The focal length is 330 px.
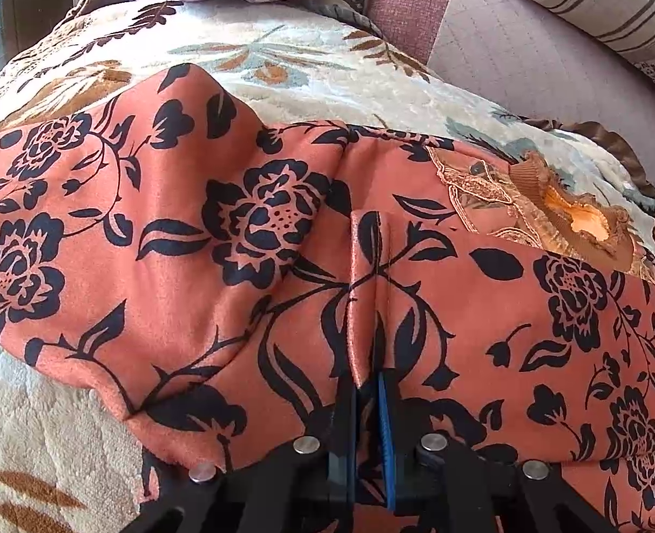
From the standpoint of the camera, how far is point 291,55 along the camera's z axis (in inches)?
10.66

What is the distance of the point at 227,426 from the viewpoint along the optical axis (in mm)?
86

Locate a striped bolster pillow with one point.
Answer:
(647,41)

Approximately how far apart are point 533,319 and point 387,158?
12.0 cm

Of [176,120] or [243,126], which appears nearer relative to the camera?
[176,120]

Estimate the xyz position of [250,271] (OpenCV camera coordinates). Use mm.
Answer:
(-28, 2, 117)

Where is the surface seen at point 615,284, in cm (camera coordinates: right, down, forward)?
(19.5, 0.7, 16.2)

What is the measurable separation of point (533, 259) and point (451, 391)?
9.7 cm

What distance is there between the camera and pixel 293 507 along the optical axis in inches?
2.13

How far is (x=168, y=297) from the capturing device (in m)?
0.10

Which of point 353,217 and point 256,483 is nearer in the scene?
point 256,483

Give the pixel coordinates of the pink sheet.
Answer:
[522,58]

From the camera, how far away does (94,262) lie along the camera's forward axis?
0.383 feet

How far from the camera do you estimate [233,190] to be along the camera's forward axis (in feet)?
0.46

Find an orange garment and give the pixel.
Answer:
(264, 258)

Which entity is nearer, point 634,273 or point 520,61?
point 634,273

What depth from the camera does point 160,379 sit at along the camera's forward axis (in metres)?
0.09

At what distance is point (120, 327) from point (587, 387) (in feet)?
0.66

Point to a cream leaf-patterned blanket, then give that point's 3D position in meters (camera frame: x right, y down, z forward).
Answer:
(306,68), at (-0.023, -0.180, 0.262)

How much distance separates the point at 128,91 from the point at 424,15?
0.36m

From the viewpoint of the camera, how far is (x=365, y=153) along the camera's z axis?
7.12 inches
